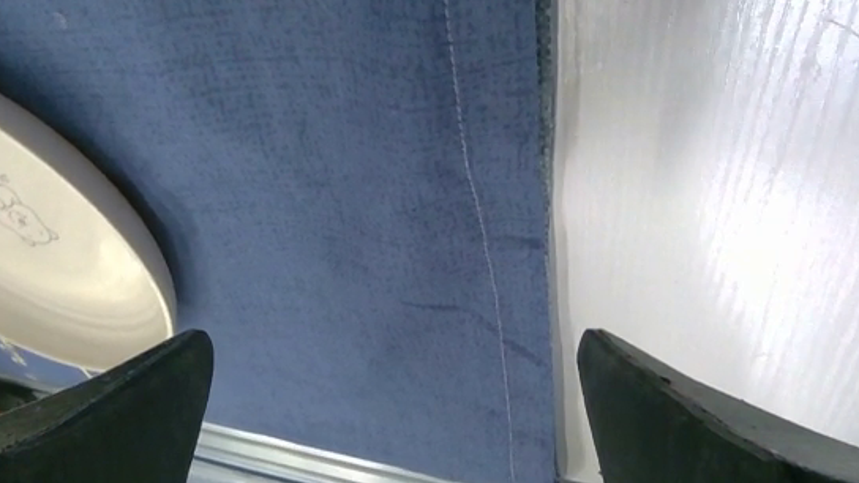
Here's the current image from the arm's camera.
Question: Along the tool's pointing axis, how far past the tip is the plate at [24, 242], in cm? Number only.
Answer: 12.8

Question: Please say if the plate is on the left or right of the tool.
Answer: left

